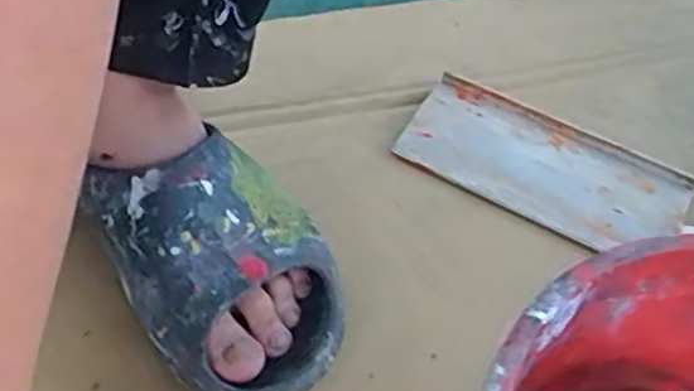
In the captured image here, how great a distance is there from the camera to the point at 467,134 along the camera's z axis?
558 mm

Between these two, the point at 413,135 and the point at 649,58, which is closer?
the point at 413,135

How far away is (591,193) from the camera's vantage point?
0.535 metres

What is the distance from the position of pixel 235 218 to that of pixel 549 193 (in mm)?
239

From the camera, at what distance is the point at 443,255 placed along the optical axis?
1.640ft

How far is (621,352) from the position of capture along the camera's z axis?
0.321 metres

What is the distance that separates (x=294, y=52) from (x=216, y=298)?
0.932 feet

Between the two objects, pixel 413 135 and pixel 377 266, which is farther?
pixel 413 135

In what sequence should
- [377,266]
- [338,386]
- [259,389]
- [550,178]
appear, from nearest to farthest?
[259,389], [338,386], [377,266], [550,178]

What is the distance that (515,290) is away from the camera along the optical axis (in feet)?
1.576

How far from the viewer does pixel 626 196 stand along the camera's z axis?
53.4 cm

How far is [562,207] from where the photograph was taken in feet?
1.743

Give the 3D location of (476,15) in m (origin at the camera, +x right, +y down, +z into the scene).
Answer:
(0.120, -0.166, 0.683)

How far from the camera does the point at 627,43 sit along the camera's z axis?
672 mm

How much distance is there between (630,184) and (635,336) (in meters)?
0.251

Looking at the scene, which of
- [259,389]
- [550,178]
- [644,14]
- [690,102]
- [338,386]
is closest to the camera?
[259,389]

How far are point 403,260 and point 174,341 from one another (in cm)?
16.6

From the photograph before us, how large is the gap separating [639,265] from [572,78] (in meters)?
0.401

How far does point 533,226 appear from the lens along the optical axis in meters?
0.523

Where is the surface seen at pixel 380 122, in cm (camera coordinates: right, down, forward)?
(2.6, -5.7, 58.1)

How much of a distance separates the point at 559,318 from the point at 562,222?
275 millimetres

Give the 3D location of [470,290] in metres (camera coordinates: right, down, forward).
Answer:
(0.080, 0.062, 0.482)

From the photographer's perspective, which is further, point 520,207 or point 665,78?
point 665,78
